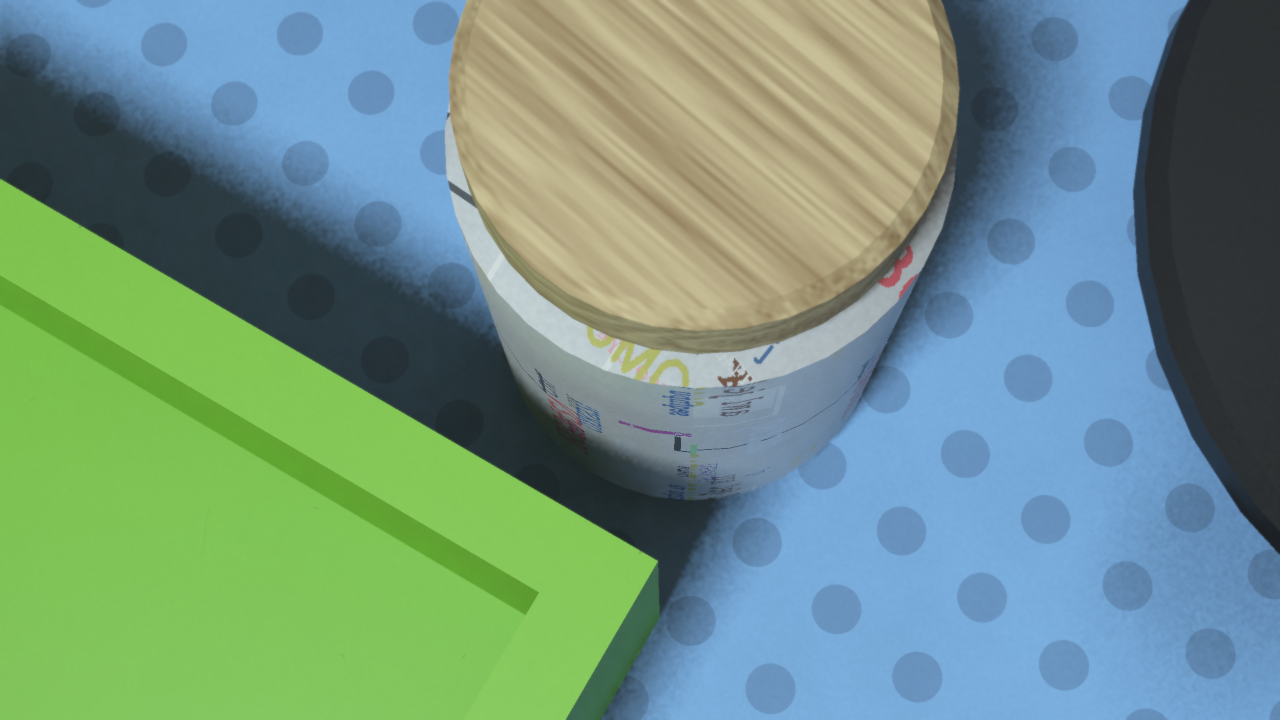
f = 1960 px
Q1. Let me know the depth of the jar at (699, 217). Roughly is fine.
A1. 8 in

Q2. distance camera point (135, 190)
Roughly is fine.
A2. 13 in

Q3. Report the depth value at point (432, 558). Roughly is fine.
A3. 12 in

